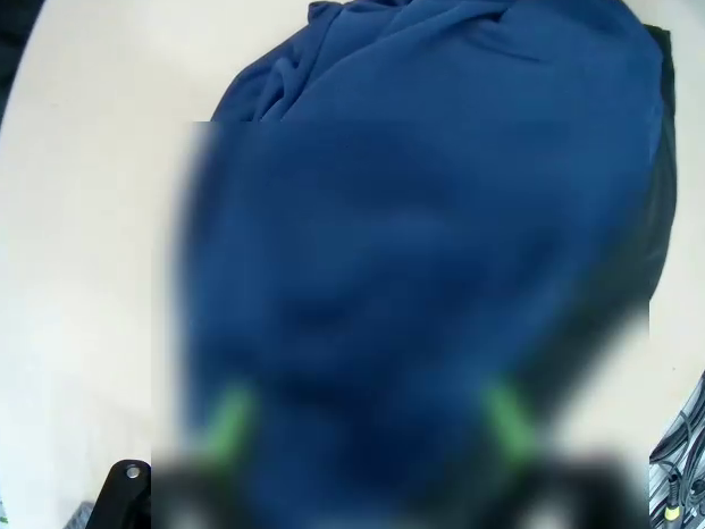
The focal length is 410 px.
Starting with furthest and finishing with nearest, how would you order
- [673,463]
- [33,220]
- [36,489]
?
[673,463]
[36,489]
[33,220]

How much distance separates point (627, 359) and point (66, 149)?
0.407m

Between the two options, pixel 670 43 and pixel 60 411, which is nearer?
pixel 670 43

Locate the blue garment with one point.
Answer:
(444, 217)

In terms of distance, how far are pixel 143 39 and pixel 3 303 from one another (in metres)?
0.213

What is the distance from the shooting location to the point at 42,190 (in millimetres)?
207

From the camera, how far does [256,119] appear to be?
0.198 meters

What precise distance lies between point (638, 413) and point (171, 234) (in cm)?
37.1

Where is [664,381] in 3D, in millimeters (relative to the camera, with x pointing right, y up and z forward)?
(258, -97, 261)

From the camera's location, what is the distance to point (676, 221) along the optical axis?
0.227 m

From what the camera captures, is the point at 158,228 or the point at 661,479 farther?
the point at 661,479

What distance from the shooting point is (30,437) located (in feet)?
0.836

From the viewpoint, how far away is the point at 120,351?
0.775ft

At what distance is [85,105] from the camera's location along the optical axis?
19.7 centimetres

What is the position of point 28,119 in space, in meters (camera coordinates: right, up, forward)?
(-0.210, 0.094, 0.195)

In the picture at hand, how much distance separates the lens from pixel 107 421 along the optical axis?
0.250 metres

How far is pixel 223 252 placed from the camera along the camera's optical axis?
0.705 feet

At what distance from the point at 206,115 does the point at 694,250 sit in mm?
345
